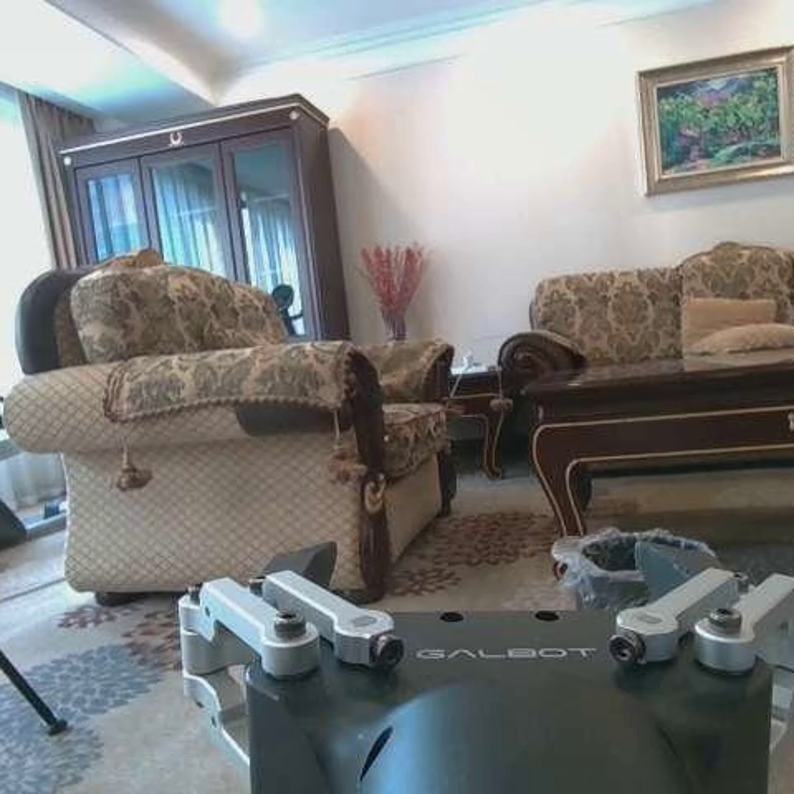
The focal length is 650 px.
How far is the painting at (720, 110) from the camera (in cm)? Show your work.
Real size ≈ 64.7 cm
Opposite edges: (714, 60), (731, 183)
Size in the image = sqrt((731 - 714)^2 + (183 - 60)^2) = 124 px
Depth = focal length * real size / size in the image = 650 * 64.7 / 124 = 339.2 cm
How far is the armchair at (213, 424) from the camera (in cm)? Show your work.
Real size ≈ 120.2 cm
Opposite edges: (5, 421), (443, 429)
Size in the image = sqrt((443 - 5)^2 + (429 - 421)^2) = 438 px
Depth = focal length * real size / size in the image = 650 * 120.2 / 438 = 178.4 cm
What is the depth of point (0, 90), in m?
3.663
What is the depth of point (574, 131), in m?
3.610
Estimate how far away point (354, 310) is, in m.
3.984
